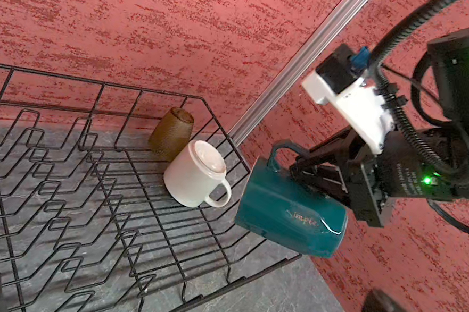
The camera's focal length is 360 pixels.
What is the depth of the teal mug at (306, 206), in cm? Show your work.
Actual size ≈ 10.7 cm
Opposite edges: (250, 180), (345, 225)
Size in pixels = sqrt((345 - 250)^2 + (225 - 180)^2) = 105 px
Distance from the camera = focal length * actual size / size in pixels = 360 * 10.7 / 105 = 36.7 cm
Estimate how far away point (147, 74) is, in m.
0.668
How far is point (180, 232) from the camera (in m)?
0.615
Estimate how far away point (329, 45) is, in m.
0.868
